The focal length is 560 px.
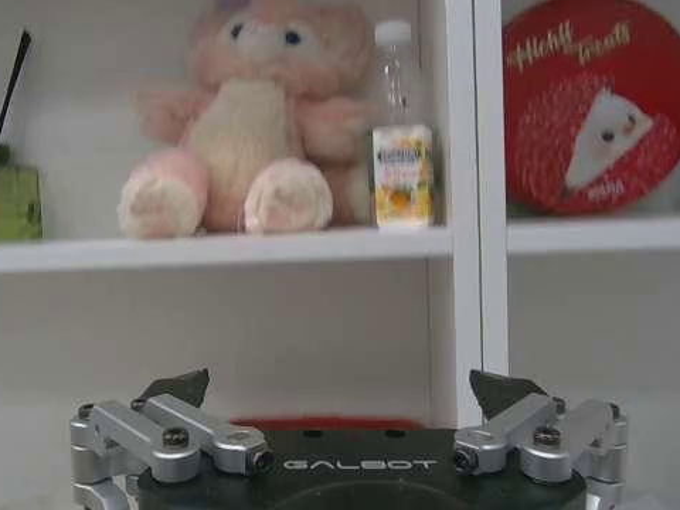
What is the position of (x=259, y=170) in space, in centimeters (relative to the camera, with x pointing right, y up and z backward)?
(-7.0, 7.4, -48.7)

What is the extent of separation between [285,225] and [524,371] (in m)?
0.347

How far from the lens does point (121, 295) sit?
64.1 centimetres

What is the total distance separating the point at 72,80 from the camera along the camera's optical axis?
62.0 cm

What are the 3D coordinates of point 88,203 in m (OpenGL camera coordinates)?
(-0.293, 0.060, -0.633)

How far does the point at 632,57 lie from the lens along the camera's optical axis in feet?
1.687

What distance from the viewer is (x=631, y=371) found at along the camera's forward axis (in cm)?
61.2

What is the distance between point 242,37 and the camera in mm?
514

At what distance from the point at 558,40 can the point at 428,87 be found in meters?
0.144

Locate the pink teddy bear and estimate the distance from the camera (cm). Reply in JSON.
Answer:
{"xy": [240, 114], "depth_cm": 50.5}

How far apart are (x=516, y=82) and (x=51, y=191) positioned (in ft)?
1.716

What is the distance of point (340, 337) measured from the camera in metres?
0.628

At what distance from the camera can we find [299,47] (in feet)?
1.708

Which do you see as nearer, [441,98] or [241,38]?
[441,98]

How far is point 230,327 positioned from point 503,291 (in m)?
0.348

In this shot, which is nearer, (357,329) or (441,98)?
(441,98)

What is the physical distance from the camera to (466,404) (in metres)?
0.398

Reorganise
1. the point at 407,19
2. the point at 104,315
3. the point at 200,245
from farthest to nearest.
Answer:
the point at 104,315 → the point at 407,19 → the point at 200,245
